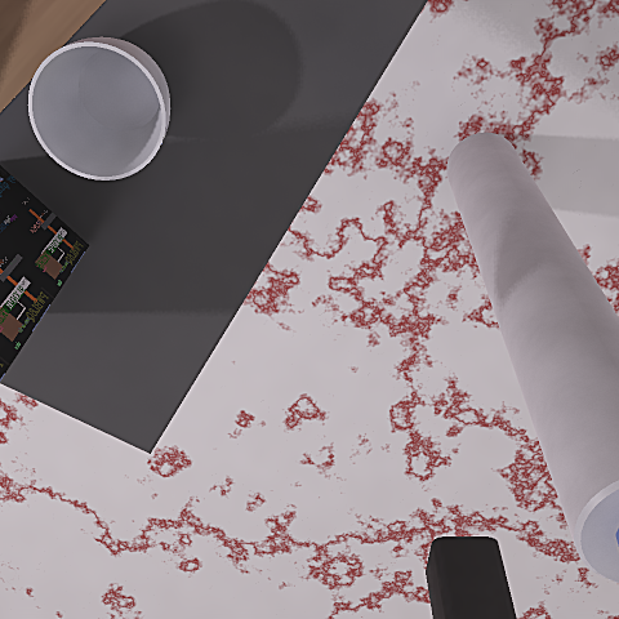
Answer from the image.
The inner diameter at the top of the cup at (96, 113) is 57 millimeters.
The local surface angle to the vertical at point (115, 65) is 90 degrees.
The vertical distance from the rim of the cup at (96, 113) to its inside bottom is 42 millimeters.
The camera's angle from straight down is 28 degrees.
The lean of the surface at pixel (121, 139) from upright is 20 degrees.
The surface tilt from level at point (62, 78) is 74 degrees.
